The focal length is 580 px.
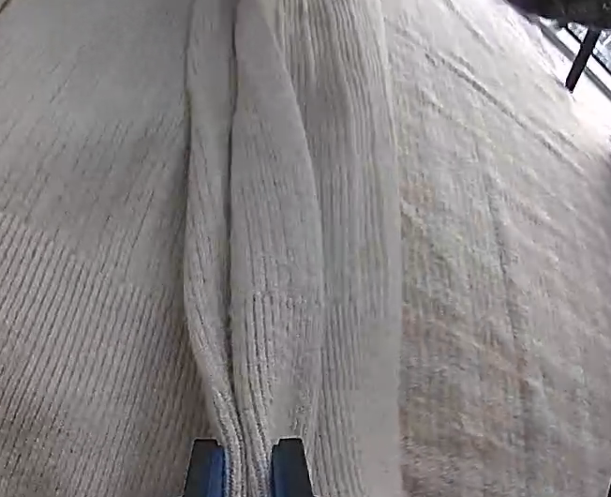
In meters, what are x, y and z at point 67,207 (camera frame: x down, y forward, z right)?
(-0.012, 0.145, -0.063)

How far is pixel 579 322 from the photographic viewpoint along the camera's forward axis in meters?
0.303

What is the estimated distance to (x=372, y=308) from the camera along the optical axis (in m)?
0.190

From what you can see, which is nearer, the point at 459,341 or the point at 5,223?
the point at 5,223

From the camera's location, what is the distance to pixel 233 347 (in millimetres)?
132

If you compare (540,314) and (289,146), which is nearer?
(289,146)

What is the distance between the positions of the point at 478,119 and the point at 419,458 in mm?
247

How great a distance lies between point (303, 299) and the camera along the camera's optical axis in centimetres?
14.9

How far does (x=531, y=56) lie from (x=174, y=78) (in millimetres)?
496

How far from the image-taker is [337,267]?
19.0cm

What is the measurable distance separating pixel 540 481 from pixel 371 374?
0.344 feet

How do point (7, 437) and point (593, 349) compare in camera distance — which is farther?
point (593, 349)

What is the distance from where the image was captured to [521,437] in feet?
0.722

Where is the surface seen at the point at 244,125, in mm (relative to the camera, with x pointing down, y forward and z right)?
(-39, 178, -19)

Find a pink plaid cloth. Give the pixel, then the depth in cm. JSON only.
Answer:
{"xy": [503, 252], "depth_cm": 28.8}

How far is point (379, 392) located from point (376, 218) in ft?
0.225

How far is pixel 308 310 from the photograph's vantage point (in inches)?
5.86

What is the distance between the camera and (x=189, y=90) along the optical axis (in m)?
0.188
